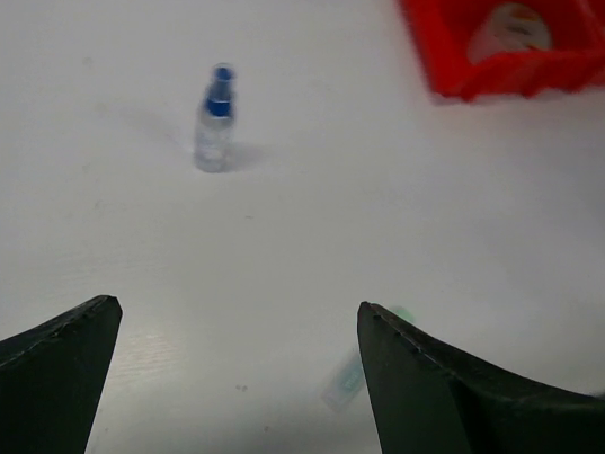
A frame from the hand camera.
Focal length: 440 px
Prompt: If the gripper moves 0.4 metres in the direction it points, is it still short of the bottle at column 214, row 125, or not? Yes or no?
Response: No.

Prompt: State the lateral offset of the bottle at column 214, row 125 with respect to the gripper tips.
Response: 0.028 metres left.

